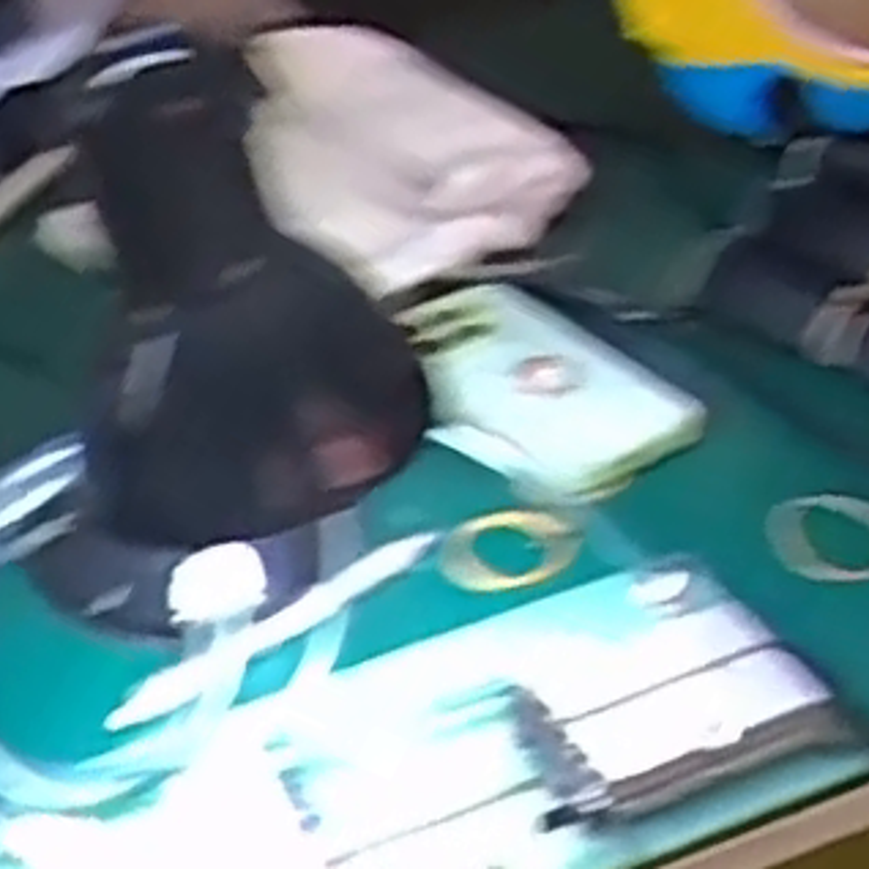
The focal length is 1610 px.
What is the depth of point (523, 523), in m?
0.633
